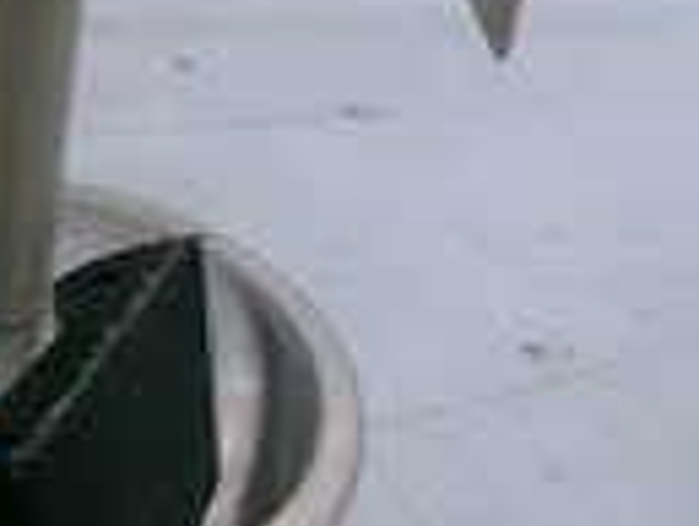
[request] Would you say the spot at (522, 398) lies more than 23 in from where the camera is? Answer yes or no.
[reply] no
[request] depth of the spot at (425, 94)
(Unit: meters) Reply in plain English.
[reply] The range from the camera to the spot at (425, 94) is 0.395 m.
